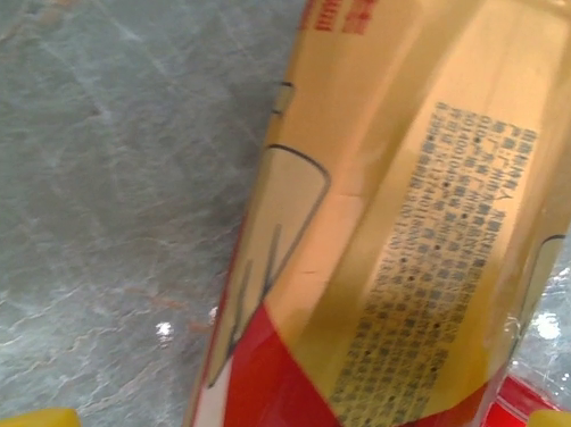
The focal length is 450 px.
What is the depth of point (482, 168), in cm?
7.2
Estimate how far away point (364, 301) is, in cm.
7.7
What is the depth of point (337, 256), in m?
0.076
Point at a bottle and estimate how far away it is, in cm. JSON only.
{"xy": [441, 116], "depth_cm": 7.0}
